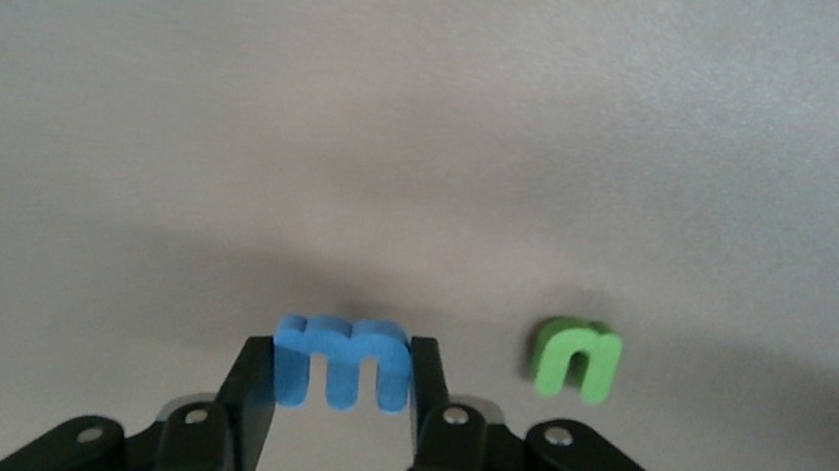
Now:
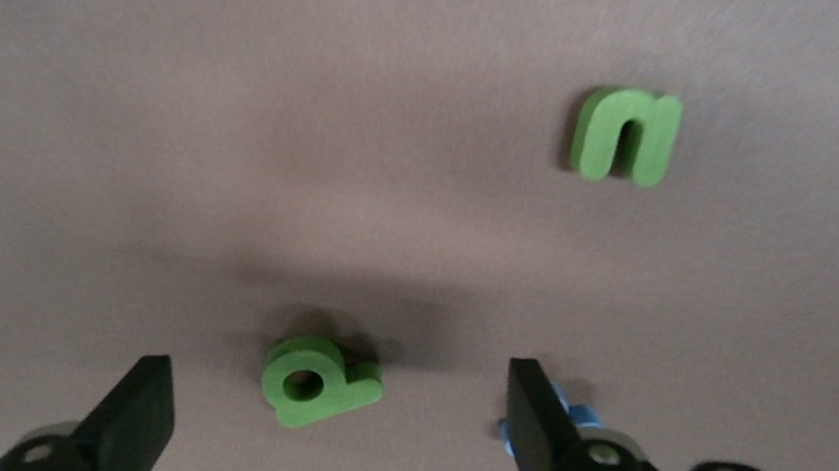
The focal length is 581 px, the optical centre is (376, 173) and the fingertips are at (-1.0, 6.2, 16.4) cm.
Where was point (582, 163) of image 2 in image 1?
[538, 382]
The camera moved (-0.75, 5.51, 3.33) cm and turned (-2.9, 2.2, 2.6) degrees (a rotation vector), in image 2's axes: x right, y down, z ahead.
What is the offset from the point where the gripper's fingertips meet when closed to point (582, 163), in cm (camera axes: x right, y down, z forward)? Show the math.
Same point in image 1: (538, 382)
Lens distortion: small
Corrected for the turn = (538, 382) rotated by (2.9, -2.2, -2.6) degrees = (520, 341)
Disparity in y = 341 - 163 = 178 px
Pixels from centre = 341 - 173 = 168 px
Depth = (focal length * move down - pixels from centre * move ahead) / disparity = (581 * 5.51 - 168 * 3.33) / 178 = (3201.31 - 559.44) / 178 = 2641.87 / 178 = 14.8 cm
Right of the camera = (x - centre x) * depth / focal length = (582 - 376) * 14.8 / 581 = 5.2 cm
Down from the camera = (y - centre y) * depth / focal length = (163 - 173) * 14.8 / 581 = -0.3 cm
From the fingertips = (right, down, depth) - fingertips = (5.2, -0.3, 14.8) - (-1.0, 6.2, 16.4) = (6.2, -6.5, -1.6) cm
Between the fingers? no
